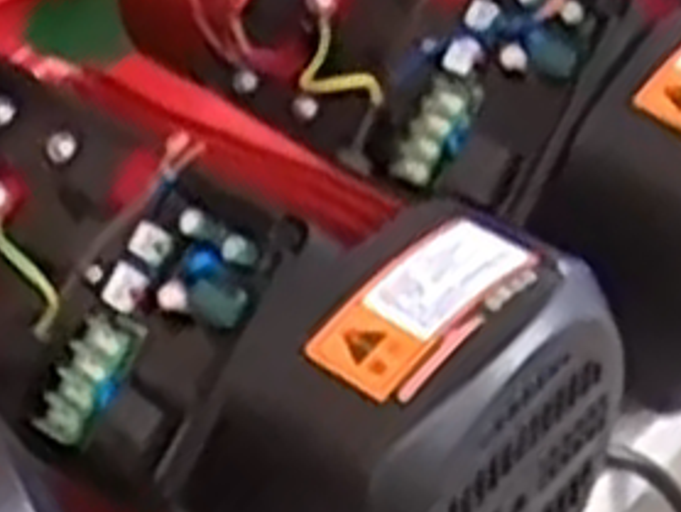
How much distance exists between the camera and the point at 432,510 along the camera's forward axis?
432mm

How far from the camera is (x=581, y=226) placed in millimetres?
529

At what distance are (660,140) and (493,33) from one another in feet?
0.20

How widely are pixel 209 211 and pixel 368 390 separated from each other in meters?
0.06

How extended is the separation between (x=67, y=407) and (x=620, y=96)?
190 millimetres

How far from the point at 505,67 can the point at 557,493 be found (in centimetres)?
13.0

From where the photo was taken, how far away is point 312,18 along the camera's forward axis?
571 millimetres

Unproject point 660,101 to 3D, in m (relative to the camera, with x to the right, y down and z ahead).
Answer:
(0.094, -0.046, 0.523)

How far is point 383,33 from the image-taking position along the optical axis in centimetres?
56.8

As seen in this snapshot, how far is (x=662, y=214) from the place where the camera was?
1.692 feet

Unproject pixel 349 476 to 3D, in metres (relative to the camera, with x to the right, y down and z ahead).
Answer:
(0.002, 0.053, 0.427)

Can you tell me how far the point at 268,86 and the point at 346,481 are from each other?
0.18 m

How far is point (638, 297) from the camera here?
53.6 centimetres

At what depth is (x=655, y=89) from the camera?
0.53m

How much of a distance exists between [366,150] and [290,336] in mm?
122

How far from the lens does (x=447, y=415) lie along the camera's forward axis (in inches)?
16.94

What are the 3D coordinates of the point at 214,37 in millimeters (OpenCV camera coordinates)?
(-40, -69, 556)

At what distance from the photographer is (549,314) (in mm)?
456
